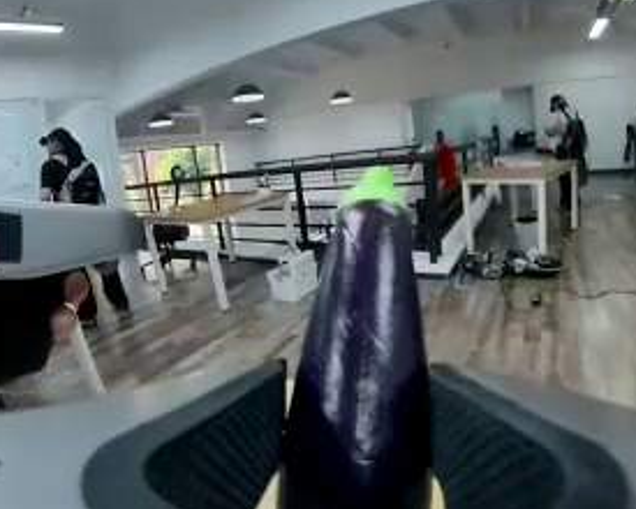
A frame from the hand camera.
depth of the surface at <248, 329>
The surface at <248, 329> sits about 2.49 m away.
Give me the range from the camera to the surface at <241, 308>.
Somewhere near 2.83 m.
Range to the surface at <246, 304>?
2.91 m.
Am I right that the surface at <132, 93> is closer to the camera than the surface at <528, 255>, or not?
no
